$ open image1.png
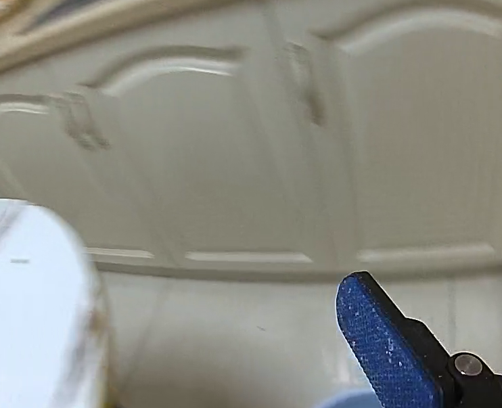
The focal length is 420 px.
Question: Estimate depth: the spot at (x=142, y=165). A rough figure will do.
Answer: About 828 mm

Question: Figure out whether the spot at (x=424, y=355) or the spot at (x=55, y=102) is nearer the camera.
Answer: The spot at (x=424, y=355)

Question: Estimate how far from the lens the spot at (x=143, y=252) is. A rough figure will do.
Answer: About 1098 mm

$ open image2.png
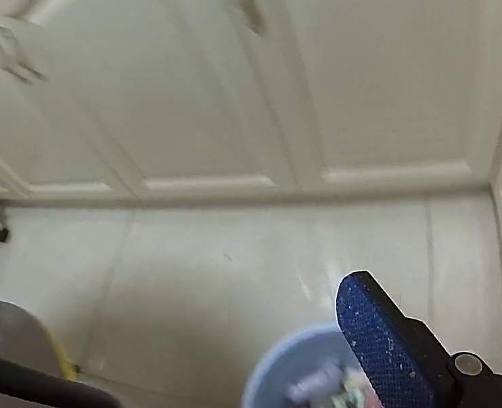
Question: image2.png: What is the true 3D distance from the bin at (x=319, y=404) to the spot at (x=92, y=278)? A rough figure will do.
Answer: About 683 mm

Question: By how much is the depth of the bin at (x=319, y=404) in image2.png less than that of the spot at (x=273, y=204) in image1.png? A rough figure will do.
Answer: 134 mm

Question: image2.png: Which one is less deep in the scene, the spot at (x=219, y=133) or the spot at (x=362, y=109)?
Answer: The spot at (x=362, y=109)

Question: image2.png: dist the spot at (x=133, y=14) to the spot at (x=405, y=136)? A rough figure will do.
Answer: About 515 mm

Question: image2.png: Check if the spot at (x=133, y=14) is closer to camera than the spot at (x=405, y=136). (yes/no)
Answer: Yes

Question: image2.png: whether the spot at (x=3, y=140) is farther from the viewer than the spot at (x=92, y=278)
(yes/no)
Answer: No

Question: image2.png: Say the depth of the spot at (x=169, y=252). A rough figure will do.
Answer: About 1039 mm

